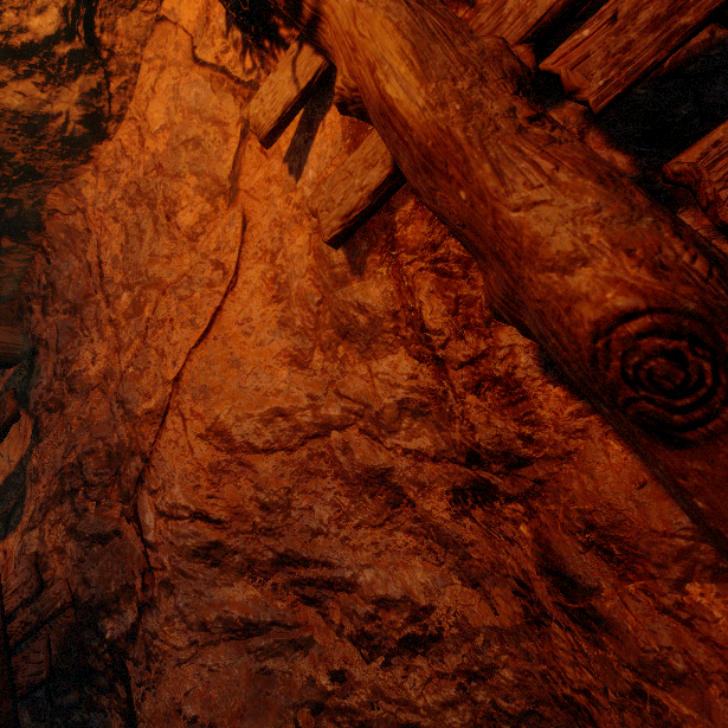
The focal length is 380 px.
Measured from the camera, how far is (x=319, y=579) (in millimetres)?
1807

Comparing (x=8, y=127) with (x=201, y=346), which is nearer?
(x=201, y=346)

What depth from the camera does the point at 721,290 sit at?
23.0 inches

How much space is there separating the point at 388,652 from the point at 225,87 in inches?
122

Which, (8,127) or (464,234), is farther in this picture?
(8,127)

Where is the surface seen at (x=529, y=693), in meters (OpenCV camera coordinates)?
(0.55, 1.09, 1.24)

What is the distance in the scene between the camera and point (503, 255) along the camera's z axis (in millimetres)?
816

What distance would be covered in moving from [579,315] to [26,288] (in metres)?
4.59

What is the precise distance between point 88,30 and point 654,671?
3900 millimetres

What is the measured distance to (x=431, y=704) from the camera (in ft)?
4.79

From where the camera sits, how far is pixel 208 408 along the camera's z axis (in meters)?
1.99

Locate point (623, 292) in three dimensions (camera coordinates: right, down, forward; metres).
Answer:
(0.40, -0.11, 0.59)

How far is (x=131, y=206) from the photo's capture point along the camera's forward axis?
2.77 metres

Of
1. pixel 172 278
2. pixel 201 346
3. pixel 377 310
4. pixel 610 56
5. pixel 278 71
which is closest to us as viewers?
pixel 610 56

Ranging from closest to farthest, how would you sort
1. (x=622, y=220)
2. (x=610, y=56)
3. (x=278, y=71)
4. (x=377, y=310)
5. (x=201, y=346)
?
(x=622, y=220), (x=610, y=56), (x=377, y=310), (x=278, y=71), (x=201, y=346)

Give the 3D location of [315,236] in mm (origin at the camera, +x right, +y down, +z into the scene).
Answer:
(-226, -594, 1769)

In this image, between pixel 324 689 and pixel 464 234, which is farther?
pixel 324 689

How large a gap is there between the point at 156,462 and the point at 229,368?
747 millimetres

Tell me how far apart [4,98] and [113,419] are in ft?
7.06

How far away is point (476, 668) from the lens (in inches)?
54.1

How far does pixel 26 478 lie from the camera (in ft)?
10.5

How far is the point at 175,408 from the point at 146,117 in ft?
6.88

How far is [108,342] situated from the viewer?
2.80 metres
